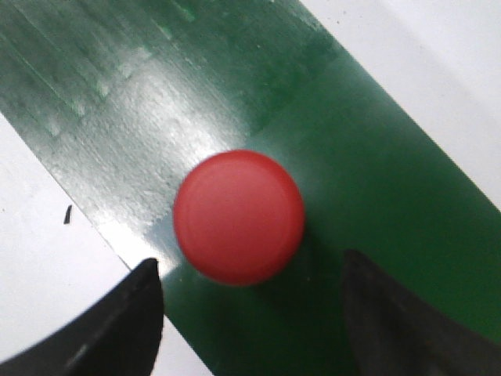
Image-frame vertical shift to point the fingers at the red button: Up
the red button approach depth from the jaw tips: 1 cm
